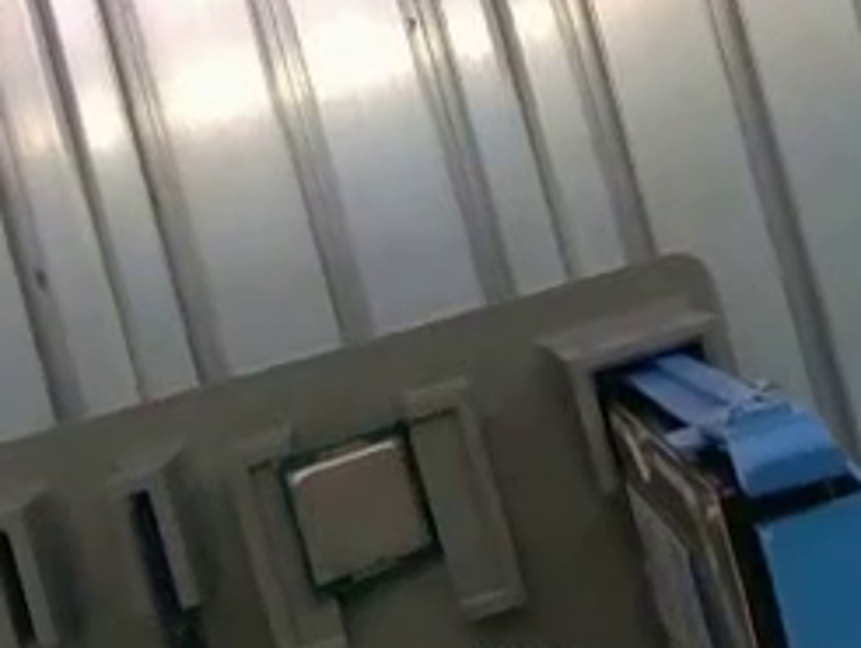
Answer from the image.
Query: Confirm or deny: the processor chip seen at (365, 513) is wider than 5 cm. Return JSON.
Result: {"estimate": false}
